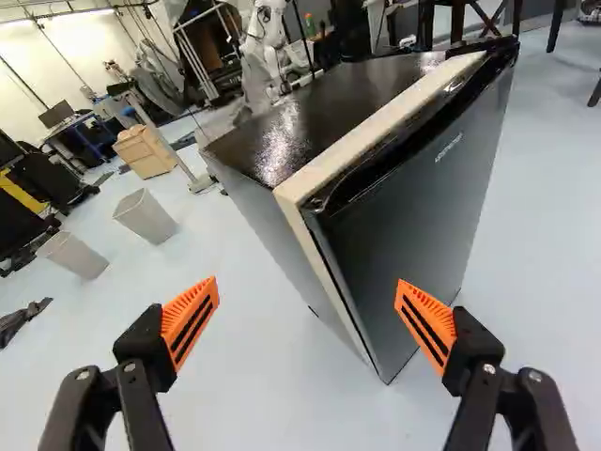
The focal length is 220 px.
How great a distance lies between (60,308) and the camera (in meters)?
1.64

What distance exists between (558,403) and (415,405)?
29.58 inches

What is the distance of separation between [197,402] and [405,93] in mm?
1169

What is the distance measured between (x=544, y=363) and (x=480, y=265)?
36.0cm

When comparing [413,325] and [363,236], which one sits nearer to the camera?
[413,325]

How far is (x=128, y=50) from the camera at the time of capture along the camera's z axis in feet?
17.28

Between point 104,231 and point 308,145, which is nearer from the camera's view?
point 308,145

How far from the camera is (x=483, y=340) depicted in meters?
0.11

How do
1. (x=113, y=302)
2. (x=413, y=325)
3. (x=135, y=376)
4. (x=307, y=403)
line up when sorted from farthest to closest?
(x=113, y=302)
(x=307, y=403)
(x=413, y=325)
(x=135, y=376)

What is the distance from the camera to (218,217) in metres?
1.79

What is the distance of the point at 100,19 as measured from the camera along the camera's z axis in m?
4.67

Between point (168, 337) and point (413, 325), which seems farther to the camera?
point (413, 325)

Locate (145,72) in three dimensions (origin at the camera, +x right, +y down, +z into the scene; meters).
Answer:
(-4.056, -3.987, 5.380)

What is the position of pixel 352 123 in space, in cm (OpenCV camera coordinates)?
(6.2, -16.2, 32.5)

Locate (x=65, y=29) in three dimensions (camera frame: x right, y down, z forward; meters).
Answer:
(-5.061, -4.246, 4.252)

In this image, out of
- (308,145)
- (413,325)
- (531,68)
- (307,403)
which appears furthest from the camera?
(531,68)

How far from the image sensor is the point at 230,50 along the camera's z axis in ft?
15.48

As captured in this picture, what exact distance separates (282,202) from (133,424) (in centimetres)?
22.3

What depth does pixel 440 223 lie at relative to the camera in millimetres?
424

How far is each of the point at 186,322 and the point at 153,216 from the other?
1.87 m

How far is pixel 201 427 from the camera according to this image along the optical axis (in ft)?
2.60

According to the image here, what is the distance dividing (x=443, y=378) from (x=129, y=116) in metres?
7.24

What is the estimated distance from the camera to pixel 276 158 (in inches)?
12.92
